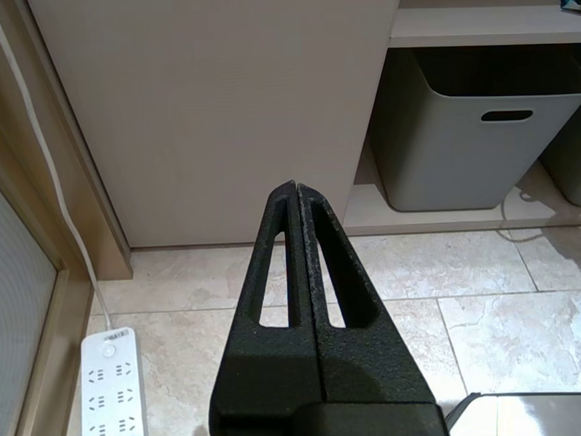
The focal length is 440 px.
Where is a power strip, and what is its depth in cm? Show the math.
Position in the image: (112, 375)
Opposite edges: (81, 384), (141, 383)
Size in the image = √((141 − 81)² + (384 − 383)²) = 60 px
Actual size ≈ 9.5 cm
Depth = focal length × actual size / size in the image = 440 × 9.5 / 60 = 69.7 cm
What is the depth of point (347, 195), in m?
0.750
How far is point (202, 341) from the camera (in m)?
0.750
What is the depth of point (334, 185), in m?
0.726
